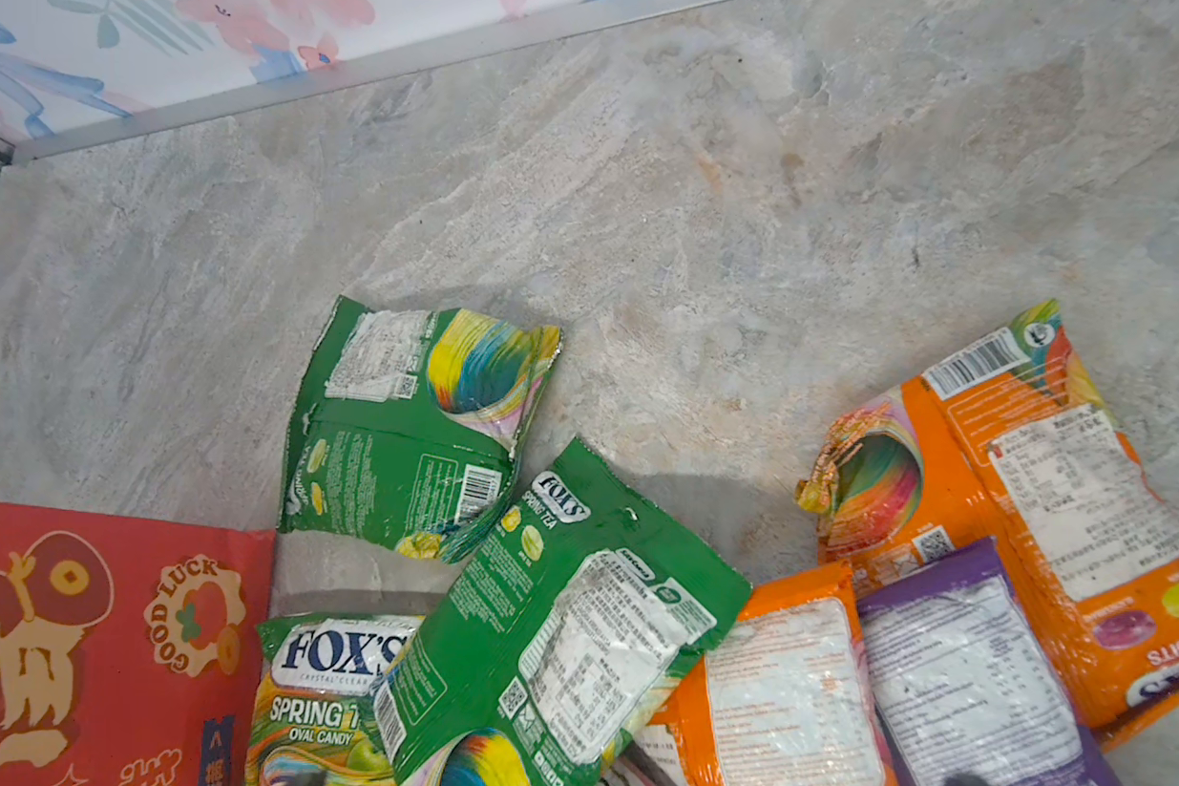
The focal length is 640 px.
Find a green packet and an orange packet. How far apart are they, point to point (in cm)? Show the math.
Green packet: at (420, 386), depth ≈ 34.1 cm
Orange packet: at (1005, 414), depth ≈ 24.2 cm
Difference across the image ≈ 25.4 cm
Depth difference = 34.1 - 24.2 = 9.9 cm
Distance = √(difference across the image² + depth difference²) = √(25.4² + 9.9²) = 27.3 cm
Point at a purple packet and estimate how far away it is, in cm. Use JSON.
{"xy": [974, 709], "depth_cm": 21.3}
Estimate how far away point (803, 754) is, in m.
0.227
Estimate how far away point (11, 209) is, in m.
0.589
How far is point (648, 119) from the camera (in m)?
0.370
